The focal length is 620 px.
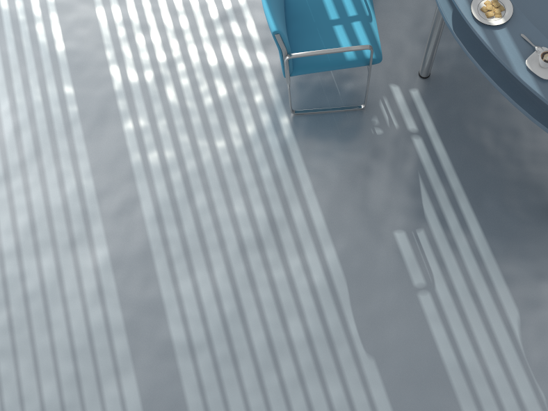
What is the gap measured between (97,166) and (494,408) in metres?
2.26

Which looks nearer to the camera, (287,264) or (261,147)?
(287,264)

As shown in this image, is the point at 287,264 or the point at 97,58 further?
the point at 97,58

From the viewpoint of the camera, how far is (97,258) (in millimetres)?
3077

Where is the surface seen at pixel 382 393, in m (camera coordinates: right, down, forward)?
(0.49, 0.84, 2.74)

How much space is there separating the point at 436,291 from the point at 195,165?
1.37 metres

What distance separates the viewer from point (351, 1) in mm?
3027

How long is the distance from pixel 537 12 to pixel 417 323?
144 centimetres

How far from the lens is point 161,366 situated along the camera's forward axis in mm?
2862

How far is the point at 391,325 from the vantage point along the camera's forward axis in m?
2.85

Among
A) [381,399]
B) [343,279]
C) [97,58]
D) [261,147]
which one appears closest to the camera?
[381,399]

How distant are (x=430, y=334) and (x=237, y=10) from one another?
6.84ft

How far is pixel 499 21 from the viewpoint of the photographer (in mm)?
2331

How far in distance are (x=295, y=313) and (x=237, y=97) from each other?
47.9 inches

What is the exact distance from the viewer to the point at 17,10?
3.66 metres

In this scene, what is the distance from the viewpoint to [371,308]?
2.88 metres

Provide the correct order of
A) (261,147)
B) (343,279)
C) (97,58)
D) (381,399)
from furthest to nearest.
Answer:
(97,58), (261,147), (343,279), (381,399)

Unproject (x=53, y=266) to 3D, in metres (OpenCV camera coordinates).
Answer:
(-1.09, 0.30, 3.08)

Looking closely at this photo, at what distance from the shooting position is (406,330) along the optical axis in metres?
2.84

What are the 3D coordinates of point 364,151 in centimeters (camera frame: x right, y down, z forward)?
(47, -28, 318)

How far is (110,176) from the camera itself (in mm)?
3233

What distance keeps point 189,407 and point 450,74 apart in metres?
2.16

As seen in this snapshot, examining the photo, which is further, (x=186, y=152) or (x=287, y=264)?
(x=186, y=152)
